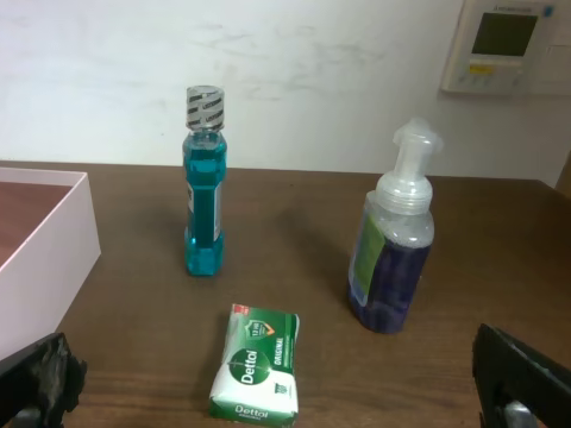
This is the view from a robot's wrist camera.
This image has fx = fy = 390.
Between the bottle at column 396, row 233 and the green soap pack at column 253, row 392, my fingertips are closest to the green soap pack.
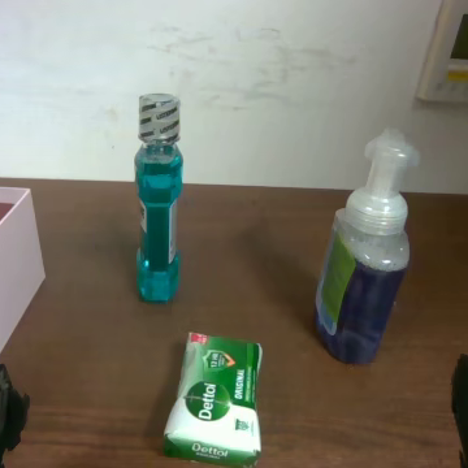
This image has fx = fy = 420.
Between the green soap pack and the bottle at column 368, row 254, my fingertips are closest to the green soap pack.
